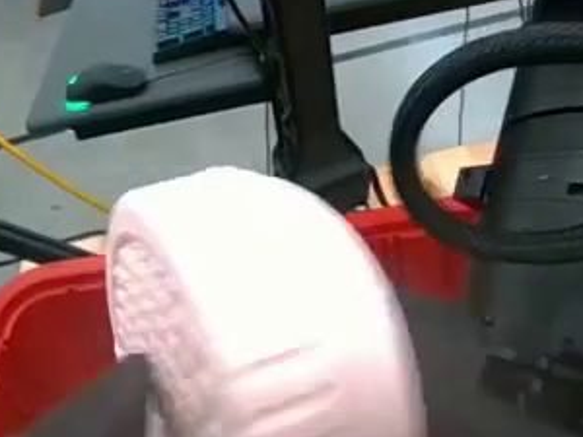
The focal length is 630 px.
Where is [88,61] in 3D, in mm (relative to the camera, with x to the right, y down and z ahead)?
(-322, -248, 974)

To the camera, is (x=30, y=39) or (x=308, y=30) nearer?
(x=308, y=30)

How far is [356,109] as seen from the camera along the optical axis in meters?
2.451

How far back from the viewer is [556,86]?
0.540 feet

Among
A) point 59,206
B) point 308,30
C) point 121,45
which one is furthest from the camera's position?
point 59,206

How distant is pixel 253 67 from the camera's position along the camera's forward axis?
0.900 m

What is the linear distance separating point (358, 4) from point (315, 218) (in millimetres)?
798

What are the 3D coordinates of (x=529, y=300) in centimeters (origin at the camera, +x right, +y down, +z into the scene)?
(5.7, 2.0, 15.7)

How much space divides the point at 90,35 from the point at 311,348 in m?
1.071

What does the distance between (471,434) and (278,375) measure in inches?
1.01

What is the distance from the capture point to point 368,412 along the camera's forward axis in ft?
0.273

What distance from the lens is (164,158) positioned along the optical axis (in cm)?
237.9

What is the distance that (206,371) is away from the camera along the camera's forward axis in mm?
81

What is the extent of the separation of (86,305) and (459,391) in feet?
1.206

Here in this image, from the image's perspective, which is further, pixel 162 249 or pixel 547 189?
pixel 547 189

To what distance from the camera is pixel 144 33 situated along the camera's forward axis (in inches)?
39.39

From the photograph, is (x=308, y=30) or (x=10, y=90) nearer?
(x=308, y=30)

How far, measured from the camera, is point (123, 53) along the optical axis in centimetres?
95.9

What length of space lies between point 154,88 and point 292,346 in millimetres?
860

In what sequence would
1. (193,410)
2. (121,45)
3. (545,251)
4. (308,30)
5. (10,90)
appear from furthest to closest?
(10,90) → (121,45) → (308,30) → (545,251) → (193,410)

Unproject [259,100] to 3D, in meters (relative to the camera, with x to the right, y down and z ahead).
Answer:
(-0.048, -0.165, 0.891)

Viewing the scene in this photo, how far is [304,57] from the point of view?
481mm
